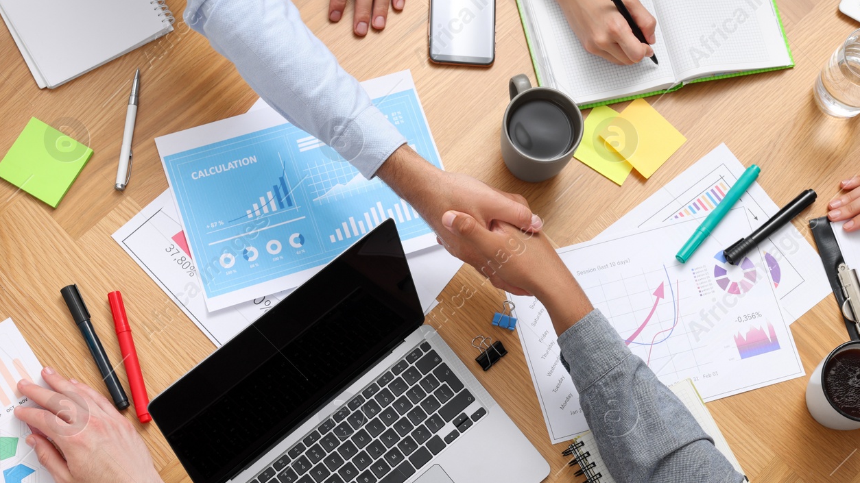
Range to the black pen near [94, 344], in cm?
87.0 cm
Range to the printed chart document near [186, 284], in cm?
89.2 cm
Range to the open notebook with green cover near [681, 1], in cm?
100.0 cm
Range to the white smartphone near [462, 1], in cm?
98.0 cm
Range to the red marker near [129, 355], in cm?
86.5 cm
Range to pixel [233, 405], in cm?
81.0 cm
